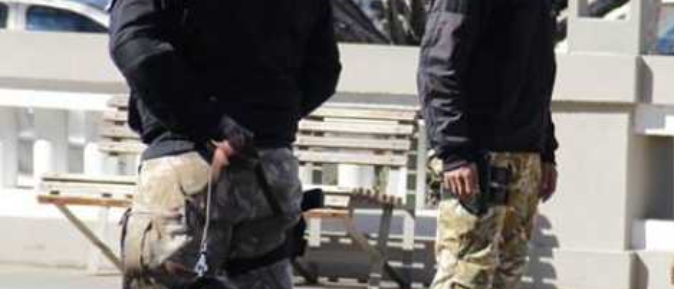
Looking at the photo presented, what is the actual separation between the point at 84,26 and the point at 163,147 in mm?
23538

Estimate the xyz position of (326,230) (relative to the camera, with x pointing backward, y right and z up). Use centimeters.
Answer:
(-2651, -5, -43)

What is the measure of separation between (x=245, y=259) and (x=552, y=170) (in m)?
3.02

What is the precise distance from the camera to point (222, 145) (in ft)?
43.3

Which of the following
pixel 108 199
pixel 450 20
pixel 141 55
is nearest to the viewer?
pixel 141 55

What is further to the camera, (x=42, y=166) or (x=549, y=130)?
(x=42, y=166)

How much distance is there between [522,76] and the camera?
16.1 meters

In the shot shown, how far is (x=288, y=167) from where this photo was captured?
13808 mm

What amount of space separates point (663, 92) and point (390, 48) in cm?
156

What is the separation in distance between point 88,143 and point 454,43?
37.8 feet

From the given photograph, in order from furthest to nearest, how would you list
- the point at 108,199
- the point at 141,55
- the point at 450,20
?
the point at 108,199 > the point at 450,20 > the point at 141,55

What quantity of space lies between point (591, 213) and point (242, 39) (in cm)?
1213

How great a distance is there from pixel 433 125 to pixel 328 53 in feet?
6.03

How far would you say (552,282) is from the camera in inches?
1010

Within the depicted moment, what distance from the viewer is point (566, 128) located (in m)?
25.5

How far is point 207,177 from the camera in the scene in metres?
13.4

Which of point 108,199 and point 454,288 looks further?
point 108,199

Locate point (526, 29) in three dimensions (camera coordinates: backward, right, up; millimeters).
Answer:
(-16008, 573, 347)

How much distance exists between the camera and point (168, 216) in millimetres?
13415

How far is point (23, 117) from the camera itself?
27.8 metres

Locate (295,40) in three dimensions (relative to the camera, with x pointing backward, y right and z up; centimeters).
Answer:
(-1376, -11, 27)

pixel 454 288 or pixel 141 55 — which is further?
pixel 454 288

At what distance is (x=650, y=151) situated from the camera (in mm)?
25716
